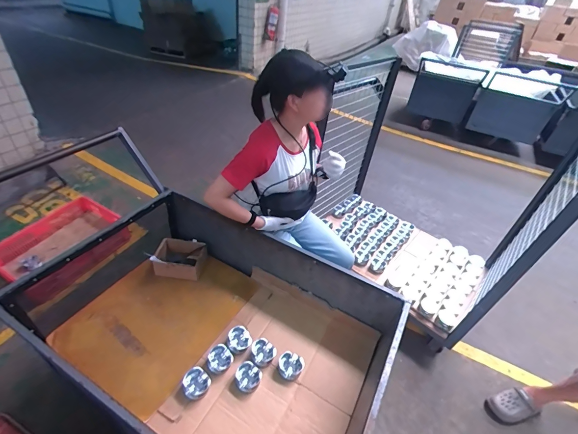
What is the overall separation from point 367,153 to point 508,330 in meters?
1.316

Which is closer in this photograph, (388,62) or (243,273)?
(243,273)

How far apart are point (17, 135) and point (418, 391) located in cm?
272.6

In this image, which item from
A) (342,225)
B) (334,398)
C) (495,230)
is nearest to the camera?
(334,398)

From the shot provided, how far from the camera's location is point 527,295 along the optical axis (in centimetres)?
194.7

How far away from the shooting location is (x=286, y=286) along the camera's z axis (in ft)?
4.401

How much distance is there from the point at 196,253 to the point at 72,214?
1.027 meters

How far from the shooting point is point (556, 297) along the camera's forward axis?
195.2 cm

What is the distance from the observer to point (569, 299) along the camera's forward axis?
6.393 ft

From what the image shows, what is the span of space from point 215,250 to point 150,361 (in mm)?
507

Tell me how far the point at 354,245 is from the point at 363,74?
94.6cm

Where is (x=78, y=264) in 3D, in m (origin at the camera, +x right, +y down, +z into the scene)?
(-1.127, 0.257, 1.667)

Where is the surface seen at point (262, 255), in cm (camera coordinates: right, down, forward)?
(-11.4, 16.4, 132.0)

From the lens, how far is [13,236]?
1.695 meters

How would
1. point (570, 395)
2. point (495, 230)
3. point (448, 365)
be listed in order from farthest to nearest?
point (495, 230), point (448, 365), point (570, 395)

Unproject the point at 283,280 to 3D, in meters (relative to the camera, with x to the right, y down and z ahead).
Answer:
(-0.022, 0.273, 1.345)

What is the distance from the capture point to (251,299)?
4.343 ft

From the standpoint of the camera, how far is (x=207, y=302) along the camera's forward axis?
1.280 metres

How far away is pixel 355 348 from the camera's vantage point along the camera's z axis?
119.3 cm

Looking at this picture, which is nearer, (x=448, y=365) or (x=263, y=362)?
(x=263, y=362)

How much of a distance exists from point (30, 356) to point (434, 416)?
1.838 meters

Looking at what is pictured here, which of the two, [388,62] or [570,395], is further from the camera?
[388,62]

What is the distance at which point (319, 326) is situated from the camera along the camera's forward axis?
1.256 meters
